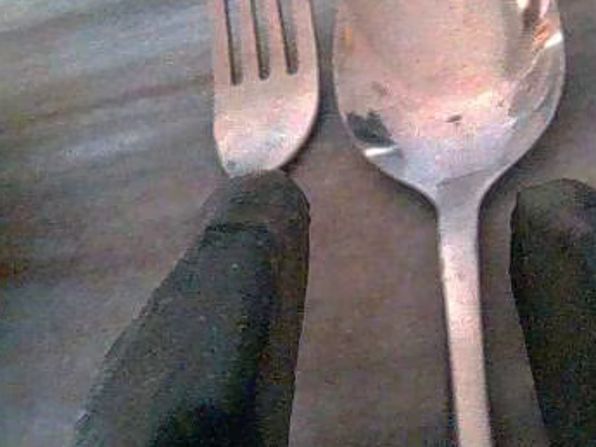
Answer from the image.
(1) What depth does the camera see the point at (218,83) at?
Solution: The point at (218,83) is at a depth of 14.0 cm.
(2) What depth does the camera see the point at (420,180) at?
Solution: The point at (420,180) is at a depth of 12.1 cm.
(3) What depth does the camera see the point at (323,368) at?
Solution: The point at (323,368) is at a depth of 9.6 cm.
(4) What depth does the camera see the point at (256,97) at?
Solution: The point at (256,97) is at a depth of 13.2 cm.
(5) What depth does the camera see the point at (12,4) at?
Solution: The point at (12,4) is at a depth of 19.2 cm.
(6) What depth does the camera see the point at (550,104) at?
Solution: The point at (550,104) is at a depth of 11.8 cm.
